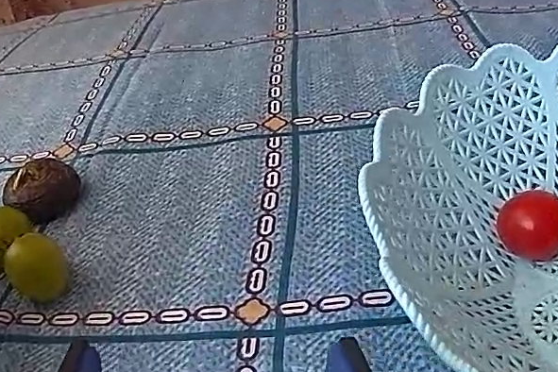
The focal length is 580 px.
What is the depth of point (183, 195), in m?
0.285
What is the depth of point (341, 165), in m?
0.279
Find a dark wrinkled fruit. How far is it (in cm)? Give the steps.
Pixel: (42, 189)
Edges: (15, 171), (71, 206)
Size in pixels = √((71 - 15)² + (206 - 171)²) = 66 px
True size ≈ 3.4 cm
Distance = focal length × true size / size in pixels = 580 × 3.4 / 66 = 29.9 cm
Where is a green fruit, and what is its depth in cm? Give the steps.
Pixel: (37, 269)
Edges: (20, 236), (53, 300)
Size in pixels = √((53 - 20)² + (300 - 236)²) = 72 px
True size ≈ 3.1 cm
Distance = focal length × true size / size in pixels = 580 × 3.1 / 72 = 25.0 cm
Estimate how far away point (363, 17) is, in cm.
41.4
